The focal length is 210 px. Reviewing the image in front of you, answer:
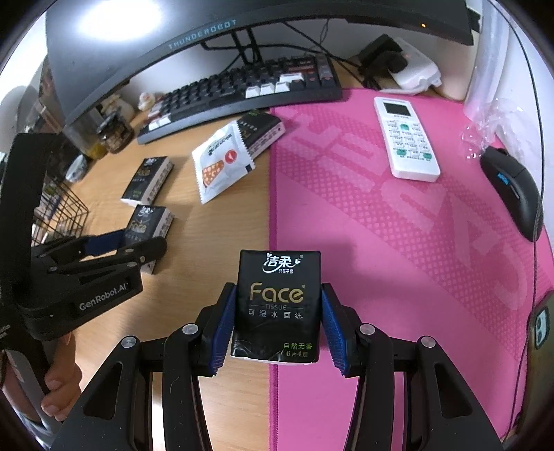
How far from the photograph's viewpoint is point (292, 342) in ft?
0.321

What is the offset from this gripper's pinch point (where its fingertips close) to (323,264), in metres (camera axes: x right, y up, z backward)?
(0.032, 0.015, -0.014)

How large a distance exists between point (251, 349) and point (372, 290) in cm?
8.5

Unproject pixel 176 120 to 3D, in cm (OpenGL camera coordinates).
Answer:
(-14.1, 15.9, -25.0)

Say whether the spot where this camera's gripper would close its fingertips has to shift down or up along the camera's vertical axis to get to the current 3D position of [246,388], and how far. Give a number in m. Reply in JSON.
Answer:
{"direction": "down", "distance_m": 0.070}

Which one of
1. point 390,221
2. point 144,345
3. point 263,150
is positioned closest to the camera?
point 144,345

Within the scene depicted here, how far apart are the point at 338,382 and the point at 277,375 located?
40 mm

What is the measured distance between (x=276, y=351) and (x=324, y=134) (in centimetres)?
19.2

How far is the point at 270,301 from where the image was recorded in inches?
4.23

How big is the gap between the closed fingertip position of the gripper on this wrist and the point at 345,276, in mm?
47

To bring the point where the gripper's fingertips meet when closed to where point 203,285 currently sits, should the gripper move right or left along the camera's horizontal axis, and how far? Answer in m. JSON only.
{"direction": "left", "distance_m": 0.057}

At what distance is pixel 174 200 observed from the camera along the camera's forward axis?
0.670 feet

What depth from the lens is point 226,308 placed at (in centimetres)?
9.3

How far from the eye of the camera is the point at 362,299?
12.7 centimetres

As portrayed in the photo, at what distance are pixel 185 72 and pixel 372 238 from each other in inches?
17.65

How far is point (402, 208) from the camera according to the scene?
146 mm

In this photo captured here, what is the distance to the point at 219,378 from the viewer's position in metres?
0.124

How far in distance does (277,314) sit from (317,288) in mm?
25

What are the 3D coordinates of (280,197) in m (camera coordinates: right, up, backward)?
(0.004, 0.029, -0.173)

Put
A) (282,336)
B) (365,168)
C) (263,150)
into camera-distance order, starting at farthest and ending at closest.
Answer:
1. (263,150)
2. (365,168)
3. (282,336)

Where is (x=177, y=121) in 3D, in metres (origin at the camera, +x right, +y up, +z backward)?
(-0.138, 0.156, -0.249)

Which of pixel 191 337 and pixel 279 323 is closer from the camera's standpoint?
pixel 191 337

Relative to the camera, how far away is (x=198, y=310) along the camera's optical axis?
0.491 ft

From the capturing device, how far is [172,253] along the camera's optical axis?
0.176 metres

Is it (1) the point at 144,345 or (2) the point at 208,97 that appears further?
(2) the point at 208,97

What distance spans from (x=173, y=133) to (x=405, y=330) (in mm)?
354

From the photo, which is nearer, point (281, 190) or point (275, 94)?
point (281, 190)
